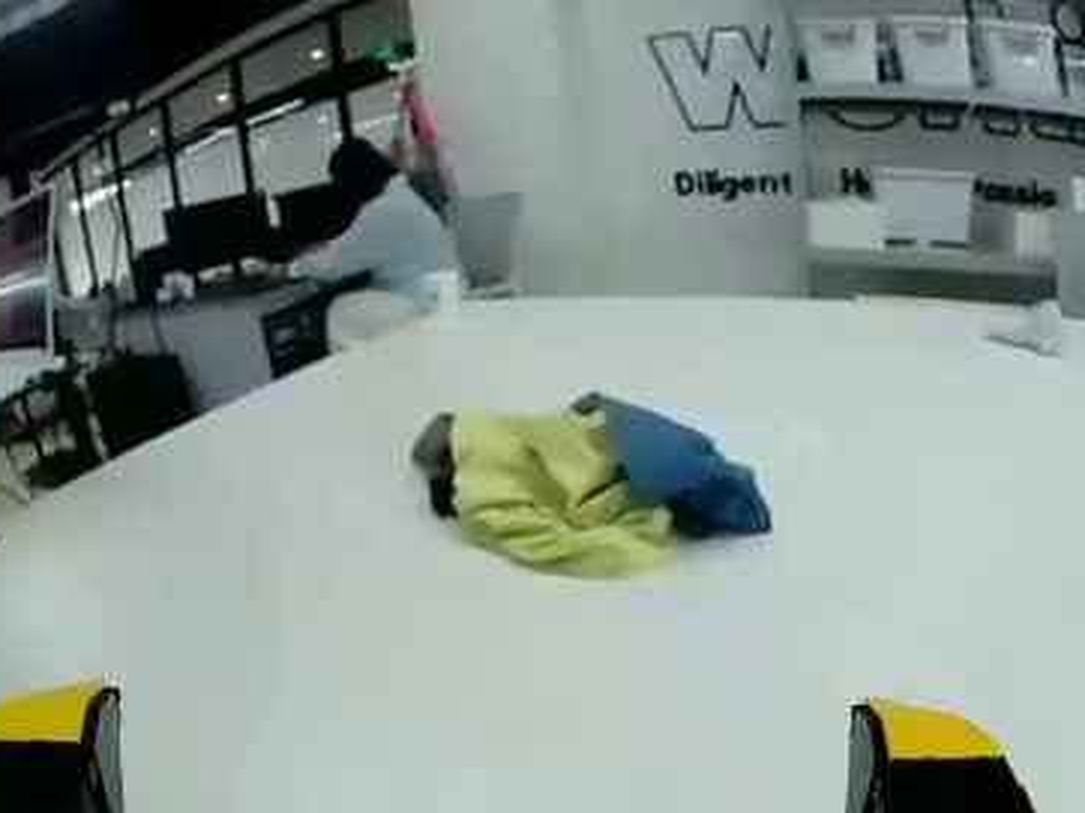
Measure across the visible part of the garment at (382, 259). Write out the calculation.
Actual size ≈ 33.9 cm
Edges: (351, 224), (410, 292)
Size in the image = √((410 − 351)² + (292 − 224)²) = 90 px
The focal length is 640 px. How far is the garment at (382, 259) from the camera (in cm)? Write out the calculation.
Depth = focal length × actual size / size in the image = 640 × 33.9 / 90 = 241.1 cm
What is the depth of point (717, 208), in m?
2.483
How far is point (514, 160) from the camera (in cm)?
264.9
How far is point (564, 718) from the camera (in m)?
0.274
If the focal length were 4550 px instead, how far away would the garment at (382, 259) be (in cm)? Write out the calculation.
Depth = focal length × actual size / size in the image = 4550 × 33.9 / 90 = 1713.8 cm
